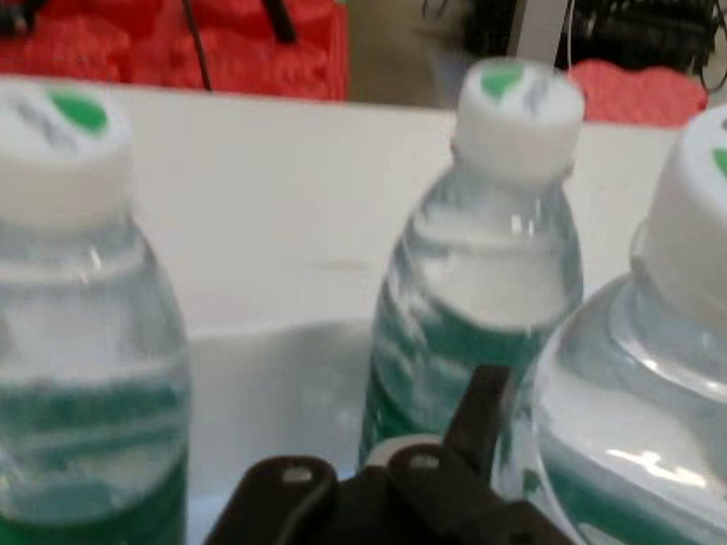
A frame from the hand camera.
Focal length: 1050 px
pixel (243, 122) distance to camera	61 cm
distant one of pixel (406, 98), pixel (104, 158)	pixel (406, 98)
distance pixel (569, 235) to pixel (125, 441)	13 cm
pixel (569, 235)/pixel (576, 200) farther from lens	pixel (576, 200)
direct distance pixel (243, 122)–pixel (264, 164)	5 cm
pixel (264, 164) depth estimate	58 cm
pixel (125, 441) z-depth	26 cm
